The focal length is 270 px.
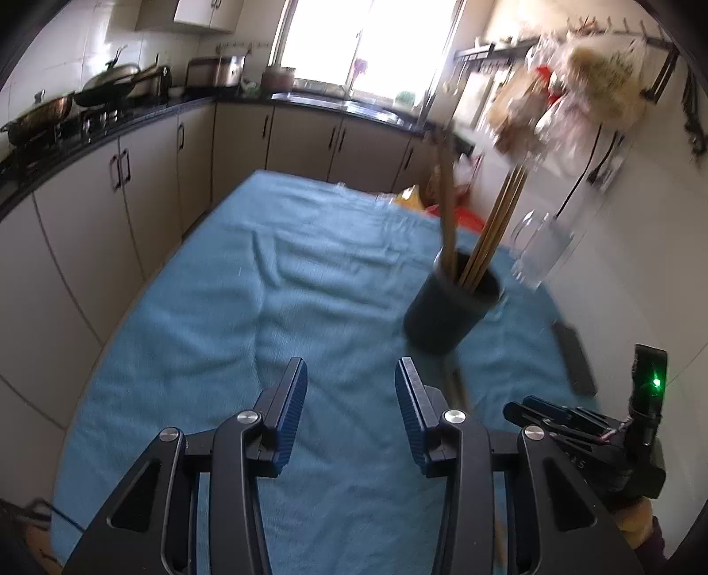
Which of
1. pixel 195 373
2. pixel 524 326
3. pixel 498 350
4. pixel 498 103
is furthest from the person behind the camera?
pixel 498 103

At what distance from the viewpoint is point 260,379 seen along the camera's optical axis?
8.94 inches

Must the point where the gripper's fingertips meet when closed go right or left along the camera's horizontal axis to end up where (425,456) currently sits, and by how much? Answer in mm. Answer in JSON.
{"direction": "right", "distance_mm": 22}

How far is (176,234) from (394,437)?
1475 millimetres

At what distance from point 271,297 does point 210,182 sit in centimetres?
156.3

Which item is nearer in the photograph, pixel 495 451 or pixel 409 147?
pixel 495 451

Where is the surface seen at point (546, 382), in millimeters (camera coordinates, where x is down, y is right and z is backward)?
(132, 292, -318)

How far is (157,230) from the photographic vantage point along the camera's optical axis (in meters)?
1.02

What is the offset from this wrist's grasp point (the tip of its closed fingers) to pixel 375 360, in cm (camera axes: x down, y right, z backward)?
(3.3, 2.5, -14.7)

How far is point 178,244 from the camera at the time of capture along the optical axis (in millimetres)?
1274

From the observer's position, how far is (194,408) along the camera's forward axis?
0.19 metres

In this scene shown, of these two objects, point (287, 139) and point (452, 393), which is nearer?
point (452, 393)

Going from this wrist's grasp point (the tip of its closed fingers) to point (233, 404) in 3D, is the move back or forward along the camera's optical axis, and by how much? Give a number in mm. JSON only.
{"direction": "forward", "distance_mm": 72}

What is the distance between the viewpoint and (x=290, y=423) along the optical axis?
0.274 ft

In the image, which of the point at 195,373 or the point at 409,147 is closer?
the point at 195,373

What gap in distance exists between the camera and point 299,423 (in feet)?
0.69

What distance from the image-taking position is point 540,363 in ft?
1.12

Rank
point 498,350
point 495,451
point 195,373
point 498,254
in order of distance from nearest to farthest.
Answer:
point 495,451
point 195,373
point 498,350
point 498,254

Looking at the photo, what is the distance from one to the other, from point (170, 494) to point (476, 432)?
0.281ft

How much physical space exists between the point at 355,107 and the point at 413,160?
0.48 meters

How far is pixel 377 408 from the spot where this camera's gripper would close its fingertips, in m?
0.13

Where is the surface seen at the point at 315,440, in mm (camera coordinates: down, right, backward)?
(121, -31, -202)

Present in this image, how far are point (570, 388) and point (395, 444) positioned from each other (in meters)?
0.34

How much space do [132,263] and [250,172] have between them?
2.833 feet

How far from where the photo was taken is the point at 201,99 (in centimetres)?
94.2

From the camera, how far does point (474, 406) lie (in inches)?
10.41

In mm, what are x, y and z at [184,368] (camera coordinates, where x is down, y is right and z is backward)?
(67, -152, -207)
